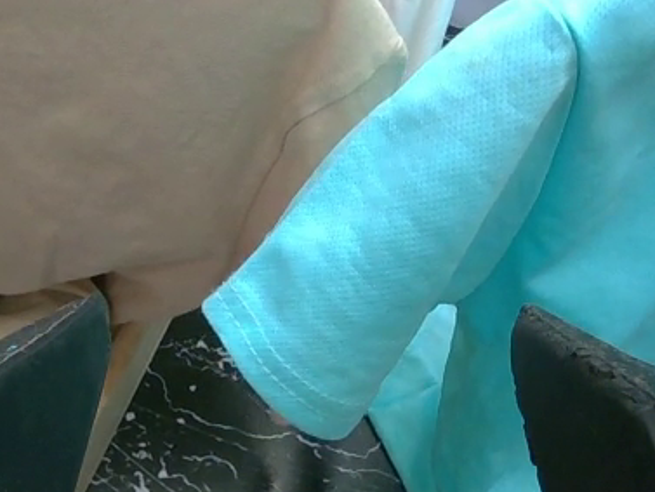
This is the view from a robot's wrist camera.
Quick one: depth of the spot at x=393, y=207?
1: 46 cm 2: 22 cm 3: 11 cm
2
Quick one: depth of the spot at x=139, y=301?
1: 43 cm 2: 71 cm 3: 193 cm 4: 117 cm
1
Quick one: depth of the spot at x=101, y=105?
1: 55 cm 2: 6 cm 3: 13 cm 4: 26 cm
4
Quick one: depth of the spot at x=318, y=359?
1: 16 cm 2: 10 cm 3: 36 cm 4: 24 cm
4
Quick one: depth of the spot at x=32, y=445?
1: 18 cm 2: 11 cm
2
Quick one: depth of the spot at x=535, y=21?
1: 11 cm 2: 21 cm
2
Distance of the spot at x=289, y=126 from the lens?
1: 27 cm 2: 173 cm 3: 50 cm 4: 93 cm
1
